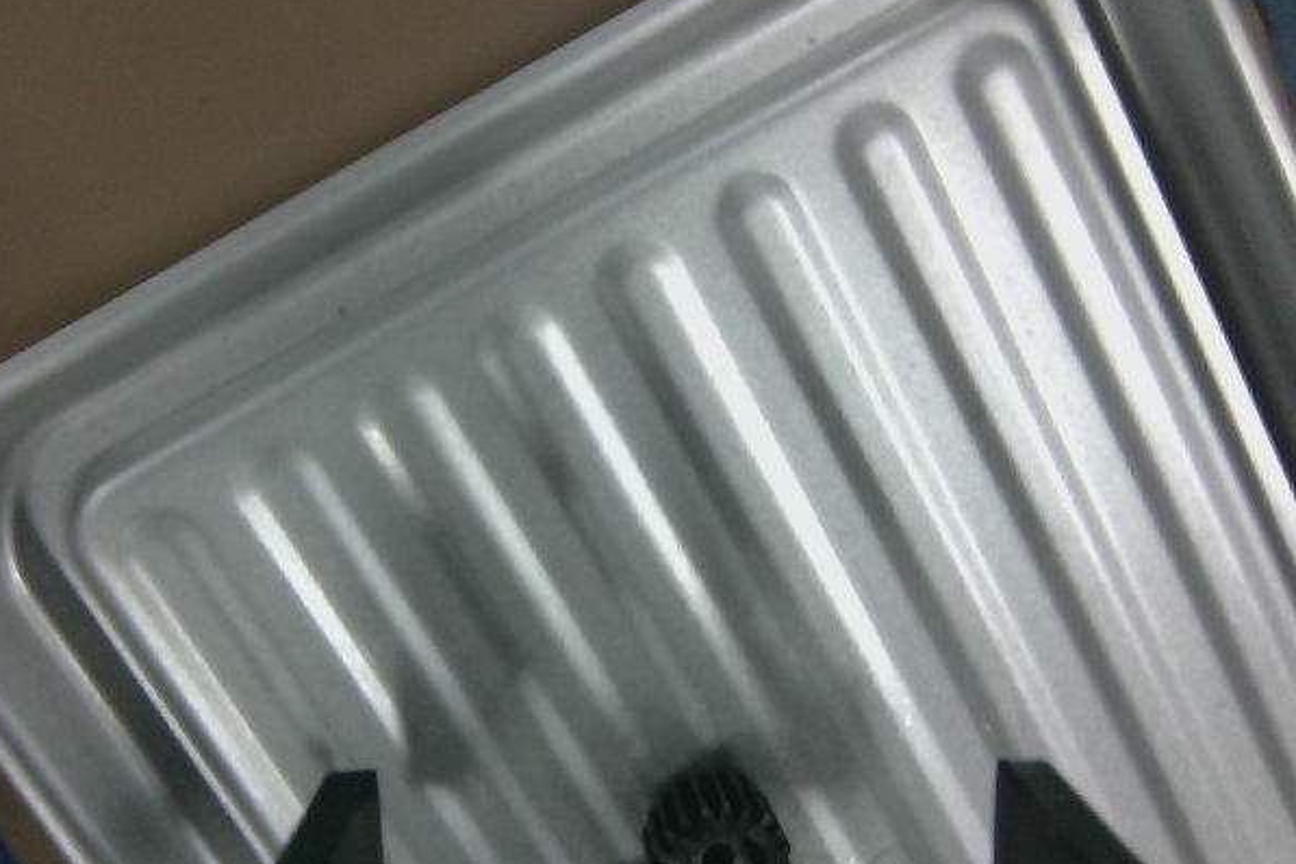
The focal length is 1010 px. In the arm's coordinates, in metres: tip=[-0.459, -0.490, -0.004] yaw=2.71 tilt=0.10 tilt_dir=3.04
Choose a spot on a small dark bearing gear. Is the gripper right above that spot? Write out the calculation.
Small dark bearing gear: pixel (717, 854)
Where the gripper would land: (680, 789)
Offset right in the image ≈ 0.006 m
Offset up in the image ≈ -0.010 m
Image right, in the arm's axes = (cos(yaw), sin(yaw)) = (cos(2.71), sin(2.71)) = (-0.908, 0.418)
Image up, in the arm's axes = (-sin(yaw), cos(yaw)) = (-0.418, -0.908)
Move = offset right · image right + offset up · image up = 0.006 · (-0.908, 0.418) + (-0.010) · (-0.418, -0.908) = (-0.001, 0.012) m
New position = tip + move = (-0.459, -0.490) + (-0.001, 0.012) = (-0.460, -0.478) m
Length of the move = √((-0.001)² + 0.012²) = 0.012 m
Lined up (within 0.02 m)? 0.012 < 0.02, so yes
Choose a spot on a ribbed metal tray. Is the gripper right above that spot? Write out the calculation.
Ribbed metal tray: pixel (341, 231)
Where the gripper would land: (680, 789)
Offset right in the image ≈ -0.047 m
Offset up in the image ≈ 0.088 m
Image right, in the arm's axes = (cos(yaw), sin(yaw)) = (cos(2.71), sin(2.71)) = (-0.908, 0.418)
Image up, in the arm's axes = (-sin(yaw), cos(yaw)) = (-0.418, -0.908)
Move = offset right · image right + offset up · image up = -0.047 · (-0.908, 0.418) + 0.088 · (-0.418, -0.908) = (0.006, -0.100) m
New position = tip + move = (-0.459, -0.490) + (0.006, -0.100) = (-0.453, -0.590) m
Length of the move = √(0.006² + (-0.100)²) = 0.100 m
Lined up (within 0.02 m)? 0.100 ≥ 0.02, so no
